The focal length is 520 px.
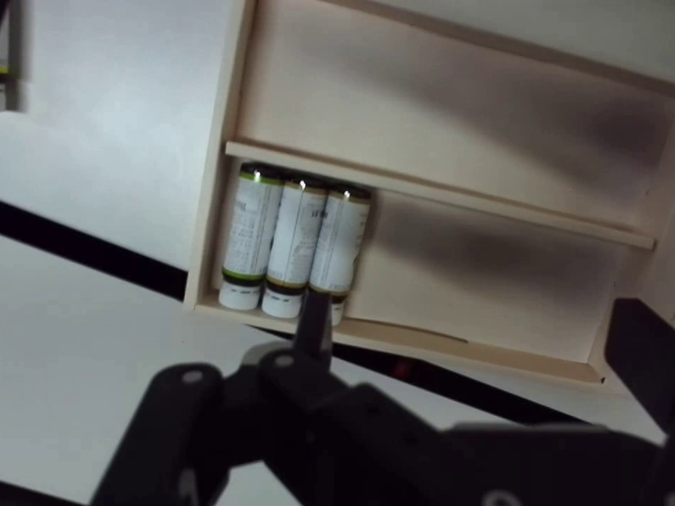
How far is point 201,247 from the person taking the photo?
0.277 m

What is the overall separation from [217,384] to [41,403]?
27.3 cm

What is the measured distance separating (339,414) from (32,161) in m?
0.269

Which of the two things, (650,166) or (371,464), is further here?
(650,166)

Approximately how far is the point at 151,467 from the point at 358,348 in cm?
24.1

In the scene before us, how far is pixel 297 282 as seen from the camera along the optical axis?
0.284m

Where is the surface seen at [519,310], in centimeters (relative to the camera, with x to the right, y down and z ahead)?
(11.1, 3.5, 30.8)

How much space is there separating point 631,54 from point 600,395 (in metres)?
0.212

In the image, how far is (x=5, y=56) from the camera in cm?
27.3

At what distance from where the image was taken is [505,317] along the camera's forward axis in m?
0.309

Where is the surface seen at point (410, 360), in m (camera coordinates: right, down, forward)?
(0.047, 0.068, 0.324)

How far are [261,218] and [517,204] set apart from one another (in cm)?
14.3

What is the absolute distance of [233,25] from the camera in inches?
10.00

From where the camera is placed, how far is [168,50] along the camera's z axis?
0.906ft

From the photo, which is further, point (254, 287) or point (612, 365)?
point (254, 287)

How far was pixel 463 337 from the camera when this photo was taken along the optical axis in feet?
1.024

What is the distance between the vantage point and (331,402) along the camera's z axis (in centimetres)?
9.4

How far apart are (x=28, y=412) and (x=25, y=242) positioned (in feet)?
0.349

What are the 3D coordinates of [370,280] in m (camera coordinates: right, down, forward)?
(0.020, 0.016, 0.303)

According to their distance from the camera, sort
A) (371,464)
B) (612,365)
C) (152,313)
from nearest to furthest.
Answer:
(371,464)
(612,365)
(152,313)

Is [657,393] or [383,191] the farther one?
[383,191]

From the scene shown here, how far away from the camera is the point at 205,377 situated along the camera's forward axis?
0.359 ft

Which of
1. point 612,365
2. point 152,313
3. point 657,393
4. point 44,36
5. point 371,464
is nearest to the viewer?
point 371,464
